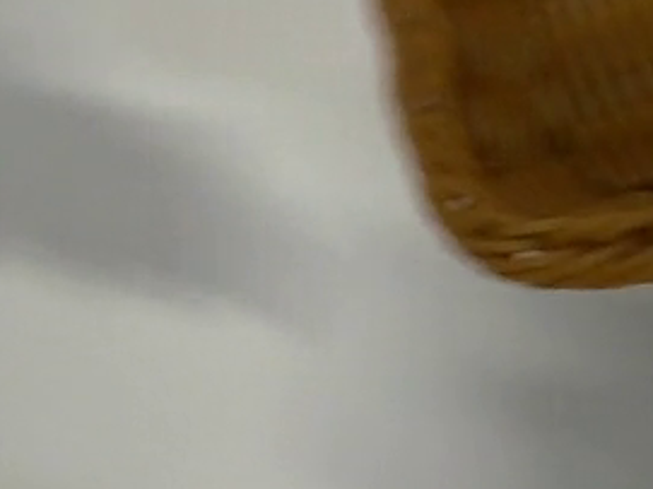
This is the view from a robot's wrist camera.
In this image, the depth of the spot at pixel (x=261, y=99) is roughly 33.3 cm.
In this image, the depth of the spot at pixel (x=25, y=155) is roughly 41.6 cm.
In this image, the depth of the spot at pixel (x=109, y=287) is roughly 38.9 cm.
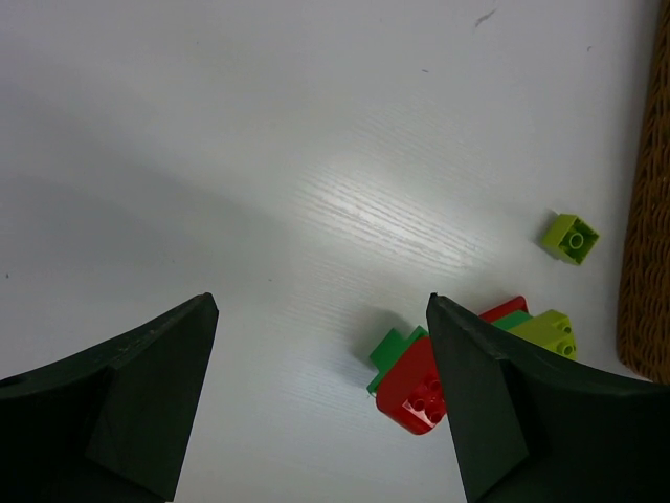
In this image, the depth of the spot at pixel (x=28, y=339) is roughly 27.9 cm.
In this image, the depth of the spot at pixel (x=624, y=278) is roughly 37.5 cm.
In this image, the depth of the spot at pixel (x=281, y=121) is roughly 29.0 cm.
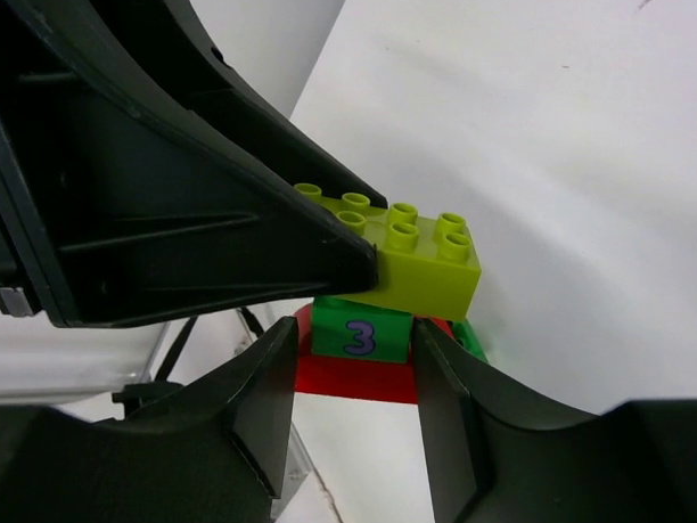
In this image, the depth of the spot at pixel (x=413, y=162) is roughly 41.4 cm.
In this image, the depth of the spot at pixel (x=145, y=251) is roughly 12.3 cm.
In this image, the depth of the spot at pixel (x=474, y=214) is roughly 35.6 cm.
